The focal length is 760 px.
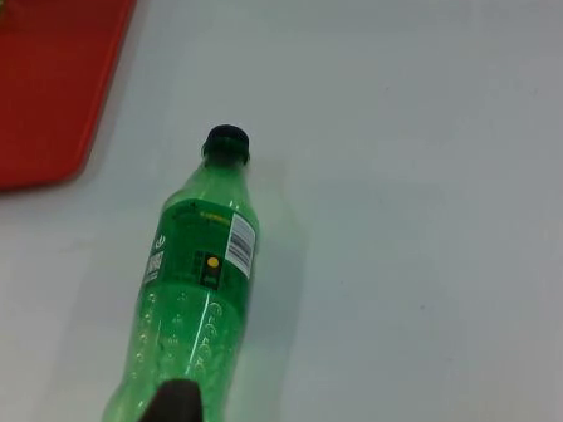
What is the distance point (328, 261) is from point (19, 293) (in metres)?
0.194

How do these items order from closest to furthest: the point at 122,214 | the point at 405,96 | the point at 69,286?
the point at 69,286
the point at 122,214
the point at 405,96

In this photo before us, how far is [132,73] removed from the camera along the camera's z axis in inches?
23.96

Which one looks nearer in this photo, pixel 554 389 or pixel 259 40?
pixel 554 389

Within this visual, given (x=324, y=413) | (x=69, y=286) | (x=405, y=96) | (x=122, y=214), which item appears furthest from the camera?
(x=405, y=96)

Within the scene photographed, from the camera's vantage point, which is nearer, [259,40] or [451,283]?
[451,283]

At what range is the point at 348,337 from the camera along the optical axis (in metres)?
0.449

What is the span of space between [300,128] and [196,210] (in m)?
0.160

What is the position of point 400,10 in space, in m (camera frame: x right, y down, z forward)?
(0.099, -0.169, 0.659)

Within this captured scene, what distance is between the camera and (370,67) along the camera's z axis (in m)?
0.611

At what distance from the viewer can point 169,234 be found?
0.427m

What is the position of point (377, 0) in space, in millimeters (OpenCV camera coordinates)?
(82, -181, 668)

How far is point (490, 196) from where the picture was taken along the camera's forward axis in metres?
0.521

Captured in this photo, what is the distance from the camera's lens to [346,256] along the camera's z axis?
0.488 m

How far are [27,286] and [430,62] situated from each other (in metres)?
0.351

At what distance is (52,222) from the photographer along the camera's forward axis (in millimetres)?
507

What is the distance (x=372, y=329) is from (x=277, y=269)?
0.071 m

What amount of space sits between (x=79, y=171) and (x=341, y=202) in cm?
18.6

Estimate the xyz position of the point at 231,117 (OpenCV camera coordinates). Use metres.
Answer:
(-0.037, -0.070, 0.574)

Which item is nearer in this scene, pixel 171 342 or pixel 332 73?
pixel 171 342

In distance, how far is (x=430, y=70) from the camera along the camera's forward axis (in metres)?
0.607

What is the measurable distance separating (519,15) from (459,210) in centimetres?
22.6

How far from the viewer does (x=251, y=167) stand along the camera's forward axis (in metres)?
0.540
